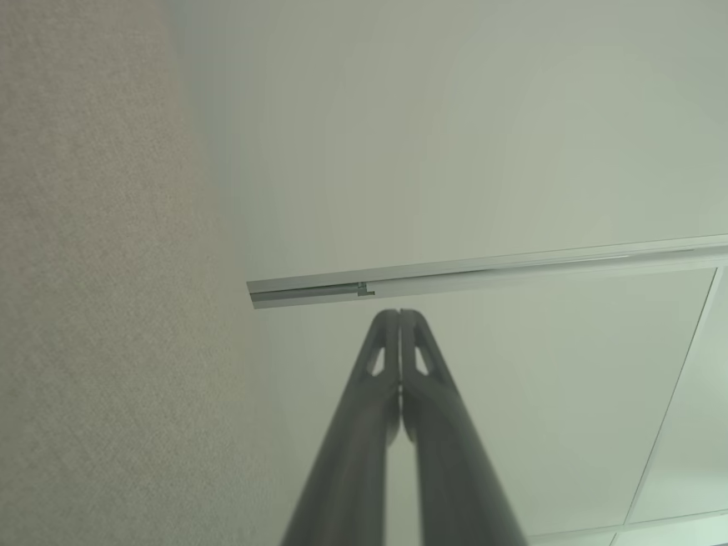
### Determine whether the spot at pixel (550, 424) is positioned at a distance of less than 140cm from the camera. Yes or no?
yes

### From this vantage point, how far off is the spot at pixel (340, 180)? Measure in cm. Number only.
54.8

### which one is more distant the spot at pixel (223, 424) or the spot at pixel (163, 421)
spot at pixel (223, 424)

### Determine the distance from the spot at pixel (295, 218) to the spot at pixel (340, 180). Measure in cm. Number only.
9.1

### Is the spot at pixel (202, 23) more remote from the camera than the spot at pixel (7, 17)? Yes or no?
yes

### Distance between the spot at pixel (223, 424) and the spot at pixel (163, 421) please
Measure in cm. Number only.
8.7

